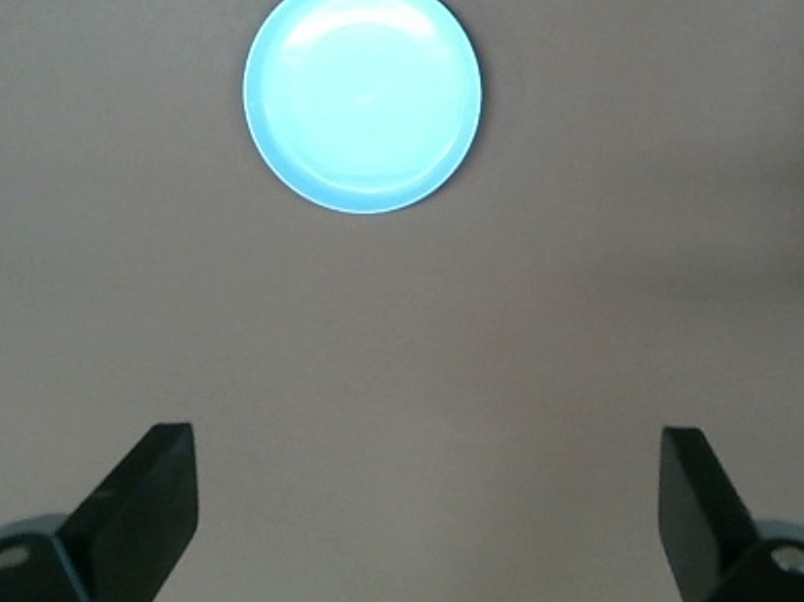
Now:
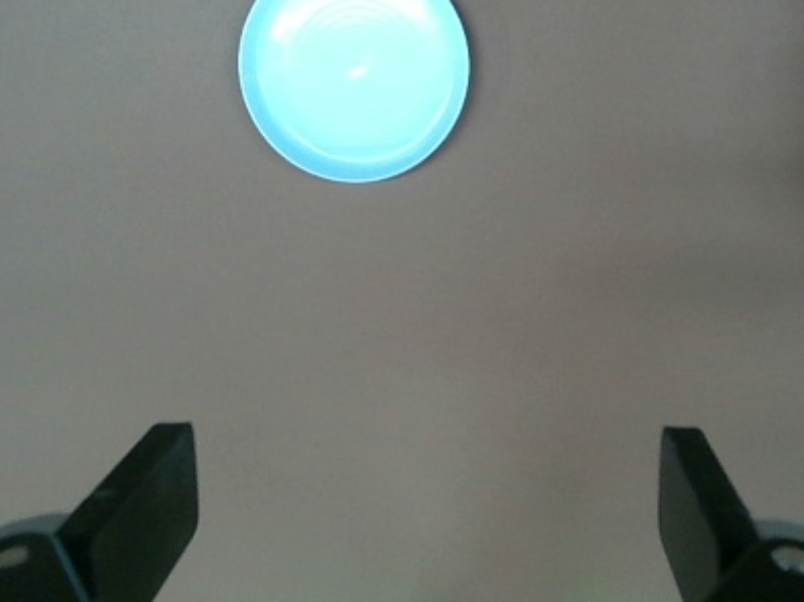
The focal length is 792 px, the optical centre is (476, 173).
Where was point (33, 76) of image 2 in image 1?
[33, 86]
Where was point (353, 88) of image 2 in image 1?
[360, 116]
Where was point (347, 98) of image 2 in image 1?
[353, 126]
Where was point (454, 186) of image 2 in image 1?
[460, 220]
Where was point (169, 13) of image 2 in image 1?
[176, 29]
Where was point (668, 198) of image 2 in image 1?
[679, 244]
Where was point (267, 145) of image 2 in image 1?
[269, 169]
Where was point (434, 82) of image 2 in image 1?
[444, 114]
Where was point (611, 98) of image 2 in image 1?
[625, 139]
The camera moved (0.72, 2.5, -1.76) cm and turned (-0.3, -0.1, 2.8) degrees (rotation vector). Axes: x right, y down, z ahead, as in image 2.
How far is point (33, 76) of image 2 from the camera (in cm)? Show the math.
Match in image 1: (33, 86)
Lens distortion: small
With the camera's turn undone = (33, 86) rotated by (0.3, 0.1, -2.8) degrees = (31, 104)
Disparity in y = 104 - 76 = 28 px
Pixels from centre = 104 - 173 = -69 px
Depth = (focal length * move down - pixels from centre * move ahead) / disparity = (792 * 2.5 - (-69) * (-1.76)) / 28 = (1980 - 121.44) / 28 = 1858.56 / 28 = 66.4 cm
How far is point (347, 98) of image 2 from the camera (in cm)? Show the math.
Match in image 1: (353, 126)
Lens distortion: small
With the camera's turn undone = (353, 126) rotated by (0.3, 0.1, -2.8) degrees = (352, 128)
Disparity in y = 128 - 98 = 30 px
Pixels from centre = 128 - 173 = -45 px
Depth = (focal length * move down - pixels from centre * move ahead) / disparity = (792 * 2.5 - (-45) * (-1.76)) / 30 = (1980 - 79.2) / 30 = 1900.8 / 30 = 63.4 cm
